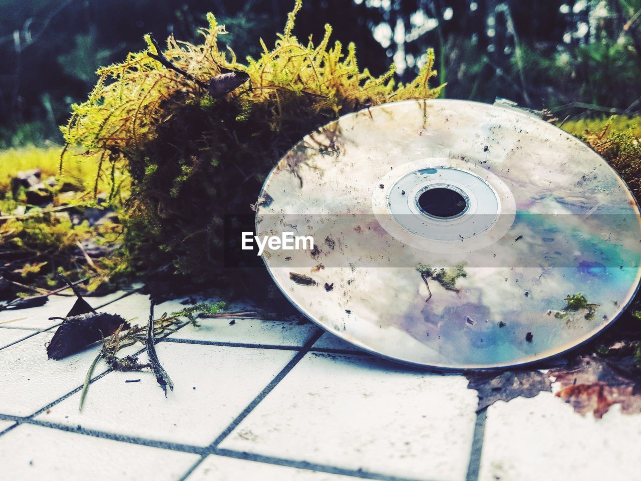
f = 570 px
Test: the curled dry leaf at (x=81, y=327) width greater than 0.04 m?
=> nope
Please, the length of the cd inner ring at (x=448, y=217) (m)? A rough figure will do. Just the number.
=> 0.05
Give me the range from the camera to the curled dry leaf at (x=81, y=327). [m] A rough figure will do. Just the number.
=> 0.18
